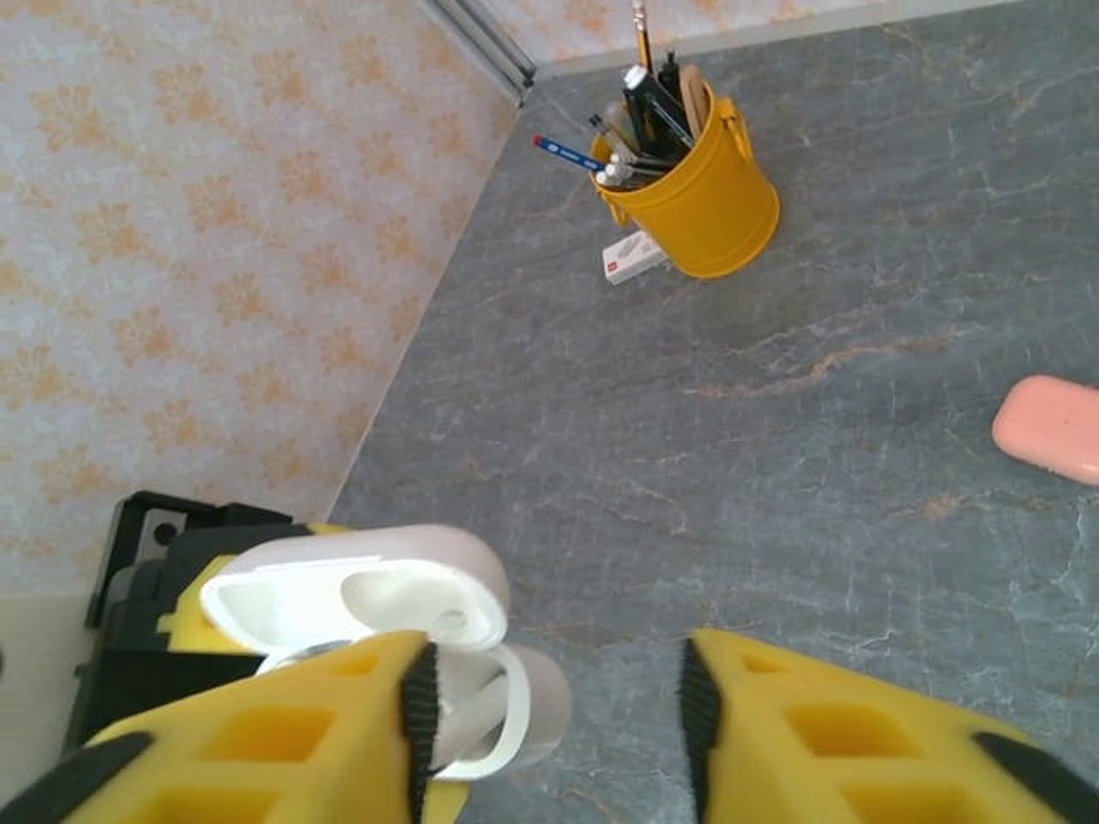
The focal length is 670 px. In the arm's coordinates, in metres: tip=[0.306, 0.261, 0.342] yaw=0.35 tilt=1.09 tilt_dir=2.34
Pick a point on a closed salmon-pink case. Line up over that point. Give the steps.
Closed salmon-pink case: pixel (1051, 426)
Where the gripper would land: (972, 731)
Gap right in the picture ≈ 0.073 m
Gap up in the picture ≈ 0.134 m
Picture right, in the arm's axes = (cos(yaw), sin(yaw)) = (cos(0.35), sin(0.35)) = (0.939, 0.343)
Picture up, in the arm's axes = (-sin(yaw), cos(yaw)) = (-0.343, 0.939)
Move = gap right × picture right + gap up × picture up = 0.073 × (0.939, 0.343) + 0.134 × (-0.343, 0.939) = (0.023, 0.151) m
New position = tip + move = (0.306, 0.261) + (0.023, 0.151) = (0.329, 0.412) m
Length of the move = √(0.023² + 0.151²) = 0.153 m
Lined up to begin with (within 0.02 m)? 0.153 ≥ 0.02, so no
